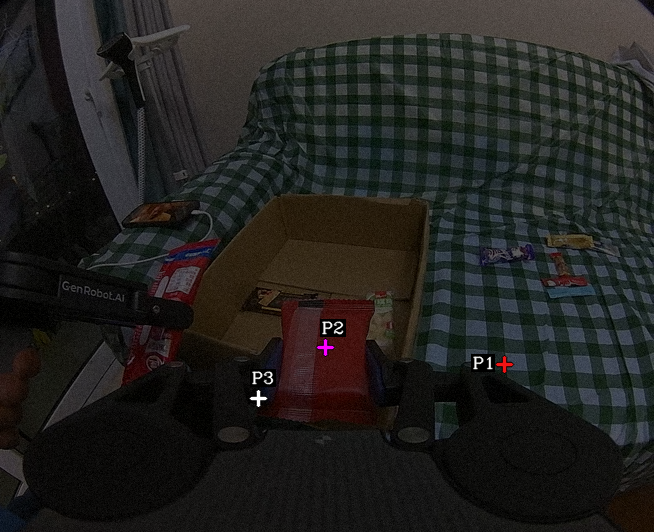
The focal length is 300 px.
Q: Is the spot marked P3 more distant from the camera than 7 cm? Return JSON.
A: {"value": true}
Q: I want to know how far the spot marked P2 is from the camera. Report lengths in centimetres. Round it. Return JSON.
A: {"value_cm": 13}
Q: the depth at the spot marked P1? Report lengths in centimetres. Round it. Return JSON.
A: {"value_cm": 35}
